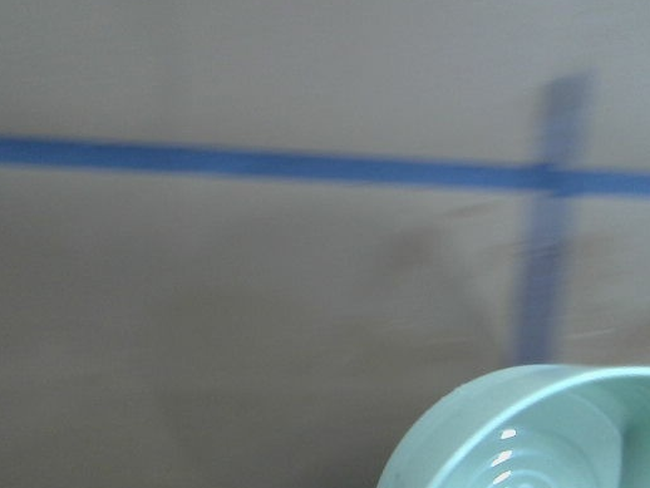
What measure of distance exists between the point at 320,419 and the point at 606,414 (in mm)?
98

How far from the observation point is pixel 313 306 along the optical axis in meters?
0.214

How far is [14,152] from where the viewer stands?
0.649ft

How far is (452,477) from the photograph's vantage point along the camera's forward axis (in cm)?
18.4

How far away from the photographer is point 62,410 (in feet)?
0.657

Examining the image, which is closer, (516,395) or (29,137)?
(516,395)

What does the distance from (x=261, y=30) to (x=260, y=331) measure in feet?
0.352

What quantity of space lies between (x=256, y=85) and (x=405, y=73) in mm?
56

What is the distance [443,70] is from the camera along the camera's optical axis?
222 millimetres

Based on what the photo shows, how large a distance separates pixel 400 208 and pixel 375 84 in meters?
0.047

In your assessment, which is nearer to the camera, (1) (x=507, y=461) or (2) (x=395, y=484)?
(2) (x=395, y=484)

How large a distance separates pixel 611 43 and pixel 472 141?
7.1 cm

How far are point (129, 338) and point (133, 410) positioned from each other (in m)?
0.026

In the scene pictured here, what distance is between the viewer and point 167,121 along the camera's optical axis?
0.676ft

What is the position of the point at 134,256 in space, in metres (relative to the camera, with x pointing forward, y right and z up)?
(0.204, -0.066, -0.004)

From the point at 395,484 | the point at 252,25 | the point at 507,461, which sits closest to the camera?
the point at 395,484

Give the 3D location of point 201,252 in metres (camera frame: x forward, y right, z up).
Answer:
(0.207, -0.044, -0.003)

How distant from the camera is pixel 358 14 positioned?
0.216m

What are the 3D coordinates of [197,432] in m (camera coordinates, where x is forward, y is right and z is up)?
(0.207, -0.046, -0.067)

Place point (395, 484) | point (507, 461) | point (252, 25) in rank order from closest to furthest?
point (395, 484) → point (507, 461) → point (252, 25)

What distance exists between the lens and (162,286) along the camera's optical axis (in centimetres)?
20.6

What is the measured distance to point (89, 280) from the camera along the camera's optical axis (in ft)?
0.663

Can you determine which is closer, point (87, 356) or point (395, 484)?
point (395, 484)
